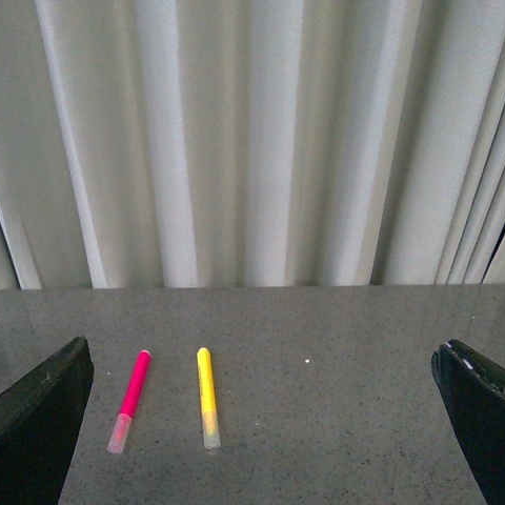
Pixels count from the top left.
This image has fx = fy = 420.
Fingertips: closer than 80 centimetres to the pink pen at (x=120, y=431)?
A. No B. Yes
B. Yes
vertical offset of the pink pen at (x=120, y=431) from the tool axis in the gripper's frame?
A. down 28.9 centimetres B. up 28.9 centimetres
A. down 28.9 centimetres
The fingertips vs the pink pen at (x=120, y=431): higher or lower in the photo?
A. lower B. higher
B. higher
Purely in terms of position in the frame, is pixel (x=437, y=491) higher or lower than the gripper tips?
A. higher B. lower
B. lower
